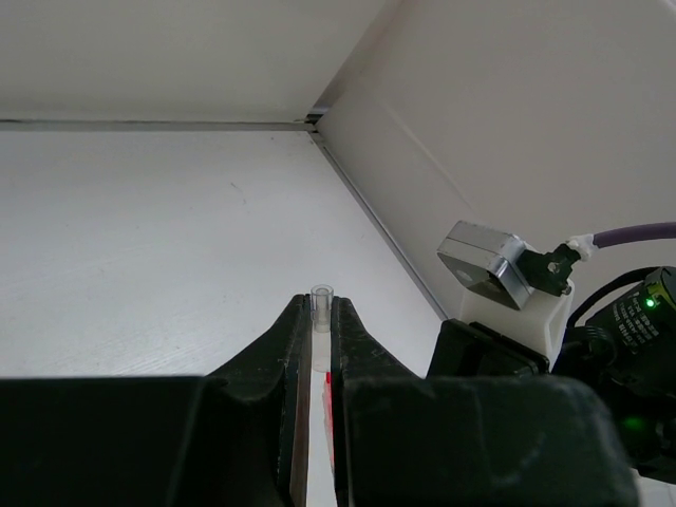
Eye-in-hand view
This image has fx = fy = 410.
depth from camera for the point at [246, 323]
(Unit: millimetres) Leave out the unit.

535

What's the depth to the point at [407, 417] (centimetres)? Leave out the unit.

3.2

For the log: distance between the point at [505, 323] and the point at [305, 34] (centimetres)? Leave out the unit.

63.0

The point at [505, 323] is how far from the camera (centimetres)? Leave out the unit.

22.1

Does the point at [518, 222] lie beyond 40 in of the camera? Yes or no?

No

